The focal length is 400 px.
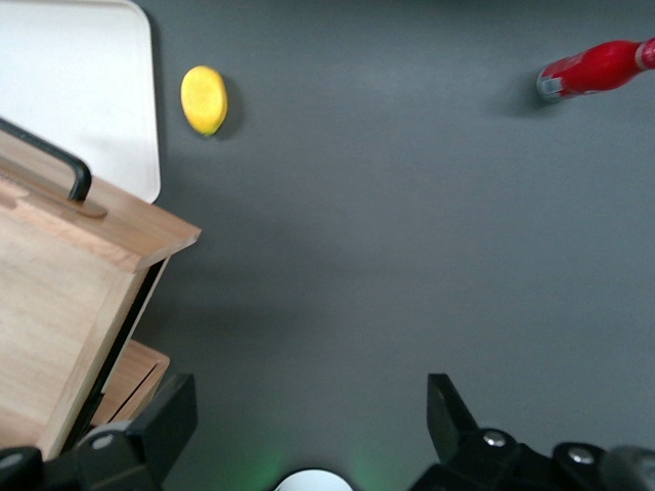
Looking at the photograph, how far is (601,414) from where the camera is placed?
67.6 cm

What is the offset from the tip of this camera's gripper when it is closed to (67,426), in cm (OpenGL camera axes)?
(-22.6, -10.7, -19.2)

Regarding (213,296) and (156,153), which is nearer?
(156,153)

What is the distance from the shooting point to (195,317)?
2.013 feet

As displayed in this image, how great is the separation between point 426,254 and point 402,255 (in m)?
0.036

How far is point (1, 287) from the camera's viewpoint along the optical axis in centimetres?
37.8

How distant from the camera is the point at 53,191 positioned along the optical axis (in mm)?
305

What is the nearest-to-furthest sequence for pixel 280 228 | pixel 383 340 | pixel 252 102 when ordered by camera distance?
1. pixel 252 102
2. pixel 280 228
3. pixel 383 340

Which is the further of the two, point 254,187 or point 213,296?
point 213,296

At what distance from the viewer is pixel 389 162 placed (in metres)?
0.565

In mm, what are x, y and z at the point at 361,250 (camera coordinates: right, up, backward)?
(44, -7, -595)

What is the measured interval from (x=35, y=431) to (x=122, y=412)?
3.88 inches

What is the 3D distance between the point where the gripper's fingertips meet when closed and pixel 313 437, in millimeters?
585

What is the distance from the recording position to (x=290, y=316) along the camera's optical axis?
61.7 centimetres

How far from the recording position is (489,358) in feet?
2.112

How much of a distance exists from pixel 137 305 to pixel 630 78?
1.805 feet

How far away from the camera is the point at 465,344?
636mm

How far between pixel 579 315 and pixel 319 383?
435 millimetres

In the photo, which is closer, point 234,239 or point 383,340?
point 234,239

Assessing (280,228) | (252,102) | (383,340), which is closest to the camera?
(252,102)

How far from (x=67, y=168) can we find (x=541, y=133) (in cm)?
58.6

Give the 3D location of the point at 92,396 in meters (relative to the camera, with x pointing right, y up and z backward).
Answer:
(-0.220, -0.139, -0.359)

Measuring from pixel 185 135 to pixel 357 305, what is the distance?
0.354 metres

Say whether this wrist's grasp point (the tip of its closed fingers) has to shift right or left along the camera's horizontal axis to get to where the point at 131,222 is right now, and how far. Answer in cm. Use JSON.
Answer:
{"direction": "left", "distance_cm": 16.1}

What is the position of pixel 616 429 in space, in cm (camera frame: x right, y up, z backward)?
(49.7, -32.1, -68.4)

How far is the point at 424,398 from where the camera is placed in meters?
0.658

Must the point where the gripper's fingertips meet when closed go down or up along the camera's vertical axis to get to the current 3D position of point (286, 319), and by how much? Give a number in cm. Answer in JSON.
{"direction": "down", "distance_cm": 6.3}
